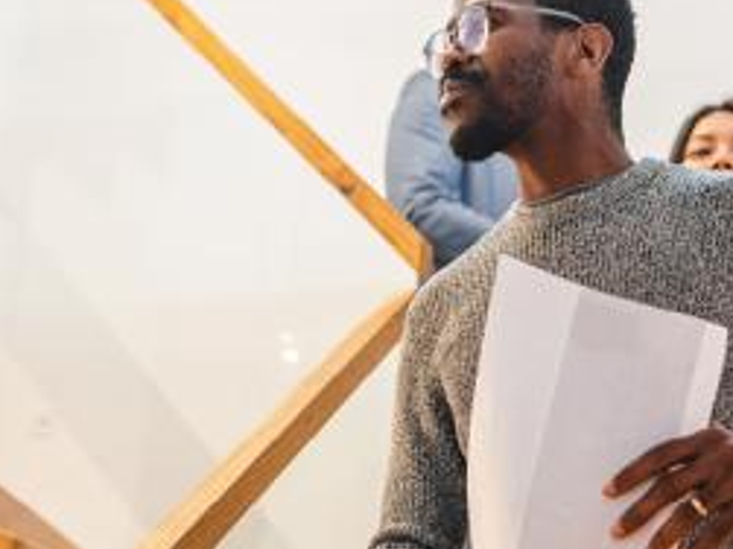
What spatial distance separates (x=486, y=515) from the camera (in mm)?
929

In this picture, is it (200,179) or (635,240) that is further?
(200,179)

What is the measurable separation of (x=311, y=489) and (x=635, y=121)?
168cm

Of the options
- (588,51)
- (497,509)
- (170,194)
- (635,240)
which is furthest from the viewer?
(170,194)

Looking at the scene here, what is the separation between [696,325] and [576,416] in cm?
9

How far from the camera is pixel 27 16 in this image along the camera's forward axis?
2942mm

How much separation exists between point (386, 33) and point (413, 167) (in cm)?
155

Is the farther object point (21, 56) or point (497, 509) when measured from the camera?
point (21, 56)

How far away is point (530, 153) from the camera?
4.15 feet

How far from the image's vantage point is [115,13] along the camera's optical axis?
2969 mm

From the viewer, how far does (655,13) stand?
3647mm

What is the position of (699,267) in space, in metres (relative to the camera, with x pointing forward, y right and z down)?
(1.10, 0.27, -0.01)

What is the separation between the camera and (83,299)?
2688 millimetres

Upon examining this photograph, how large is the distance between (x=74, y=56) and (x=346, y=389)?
967 millimetres

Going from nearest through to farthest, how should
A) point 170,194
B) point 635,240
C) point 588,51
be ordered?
point 635,240 → point 588,51 → point 170,194

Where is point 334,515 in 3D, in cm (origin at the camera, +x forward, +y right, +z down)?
(228, -5, 39)

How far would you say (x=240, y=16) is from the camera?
165 inches

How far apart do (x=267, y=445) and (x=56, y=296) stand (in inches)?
29.4

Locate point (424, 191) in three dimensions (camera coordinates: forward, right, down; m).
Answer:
(2.50, 0.11, -0.15)

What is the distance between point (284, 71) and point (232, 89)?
4.15ft

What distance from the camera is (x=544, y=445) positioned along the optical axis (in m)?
0.88

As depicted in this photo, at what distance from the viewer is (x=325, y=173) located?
2768mm
